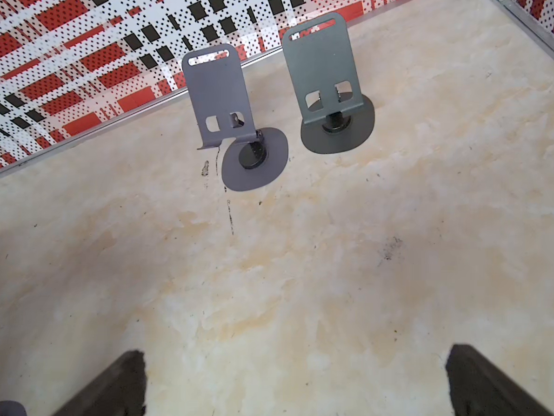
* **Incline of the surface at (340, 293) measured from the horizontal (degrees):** 0
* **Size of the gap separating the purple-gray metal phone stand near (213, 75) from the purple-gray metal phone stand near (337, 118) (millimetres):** 18
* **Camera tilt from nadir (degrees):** 37
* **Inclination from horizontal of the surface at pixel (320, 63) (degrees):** 59
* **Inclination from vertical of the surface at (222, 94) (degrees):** 33
